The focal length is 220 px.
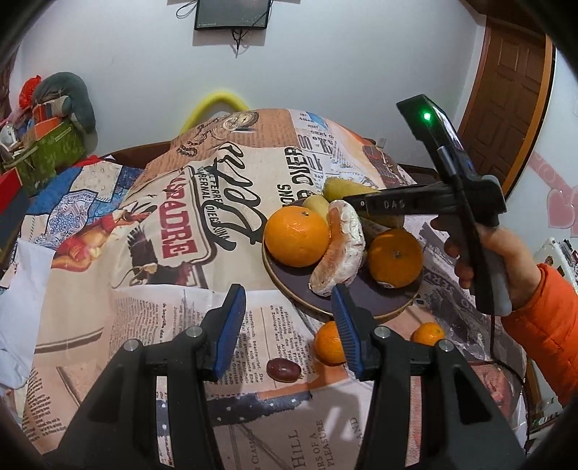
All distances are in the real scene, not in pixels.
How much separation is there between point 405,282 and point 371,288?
37 mm

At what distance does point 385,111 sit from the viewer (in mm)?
1406

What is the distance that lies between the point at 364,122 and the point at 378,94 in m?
0.257

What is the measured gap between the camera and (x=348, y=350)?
0.265 feet

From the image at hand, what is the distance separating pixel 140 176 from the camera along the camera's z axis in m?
0.431

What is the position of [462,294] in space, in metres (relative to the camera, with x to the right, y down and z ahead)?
(0.233, 0.082, 0.224)

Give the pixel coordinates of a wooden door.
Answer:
(509,105)

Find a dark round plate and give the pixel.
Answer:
(365,302)

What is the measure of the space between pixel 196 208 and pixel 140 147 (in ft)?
2.075

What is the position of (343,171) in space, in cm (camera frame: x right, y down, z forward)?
(11.4, -13.0, 44.9)

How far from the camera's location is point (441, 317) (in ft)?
0.643

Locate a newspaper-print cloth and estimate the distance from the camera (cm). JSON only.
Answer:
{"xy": [180, 217], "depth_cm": 25.1}

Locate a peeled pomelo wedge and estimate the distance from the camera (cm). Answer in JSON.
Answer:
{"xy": [339, 249], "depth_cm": 20.3}

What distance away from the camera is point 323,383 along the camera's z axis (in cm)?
14.7

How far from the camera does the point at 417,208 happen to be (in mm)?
148

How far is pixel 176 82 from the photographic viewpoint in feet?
3.100

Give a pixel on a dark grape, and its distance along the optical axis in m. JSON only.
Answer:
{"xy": [283, 369], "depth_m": 0.143}

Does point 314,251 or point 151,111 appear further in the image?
point 151,111

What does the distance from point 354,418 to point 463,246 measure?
169 millimetres

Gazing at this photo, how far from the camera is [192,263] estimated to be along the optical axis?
0.204 metres
